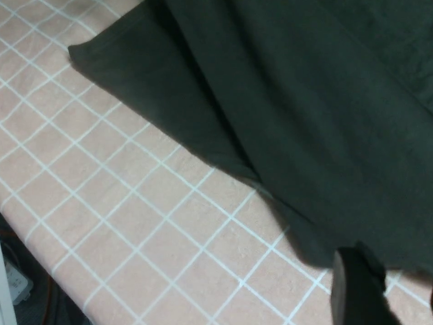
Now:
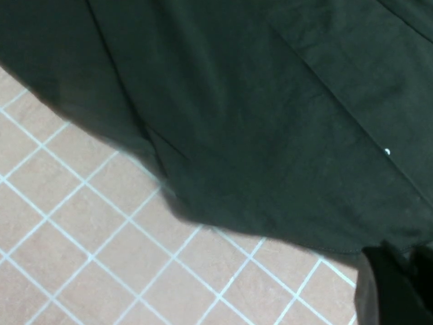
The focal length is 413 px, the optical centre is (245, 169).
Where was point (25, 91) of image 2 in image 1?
[179, 146]
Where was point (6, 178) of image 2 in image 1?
[168, 217]
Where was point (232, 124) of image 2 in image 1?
[358, 155]
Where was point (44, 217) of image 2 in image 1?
[200, 248]
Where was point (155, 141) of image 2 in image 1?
[288, 177]
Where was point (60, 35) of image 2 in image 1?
[203, 99]
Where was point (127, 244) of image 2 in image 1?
[272, 270]
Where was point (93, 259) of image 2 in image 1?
[244, 284]
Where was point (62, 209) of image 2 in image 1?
[214, 241]
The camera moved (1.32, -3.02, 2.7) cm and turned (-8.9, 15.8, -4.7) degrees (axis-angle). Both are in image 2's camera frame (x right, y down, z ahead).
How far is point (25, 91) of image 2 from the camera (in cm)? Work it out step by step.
In image 1: (179, 146)
Lens distortion: small
With the camera's turn undone = (179, 146) rotated by (8.9, -15.8, 4.7) degrees = (55, 64)
Shift in x = 55 − 25 = 30 px
Pixels from centre = 55 − 245 = -190 px
Depth = (focal length × move right − pixels from centre × move ahead) ÷ shift = (413 × 1.32 − (-190) × 2.7) ÷ 30 = (545.16 − (-513)) ÷ 30 = 1058.16 ÷ 30 = 35.3 cm
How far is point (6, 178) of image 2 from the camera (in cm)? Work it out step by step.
In image 1: (168, 217)
Lens distortion: small
With the camera's turn undone = (168, 217) rotated by (8.9, -15.8, 4.7) degrees = (40, 142)
Shift in y = 142 − 178 = -36 px
Pixels from centre = 142 − 169 = -27 px
Depth = (focal length × move down − pixels from centre × move ahead) ÷ shift = (413 × (-3.02) − (-27) × 2.7) ÷ (-36) = (-1247.26 − (-72.9)) ÷ (-36) = -1174.36 ÷ (-36) = 32.6 cm
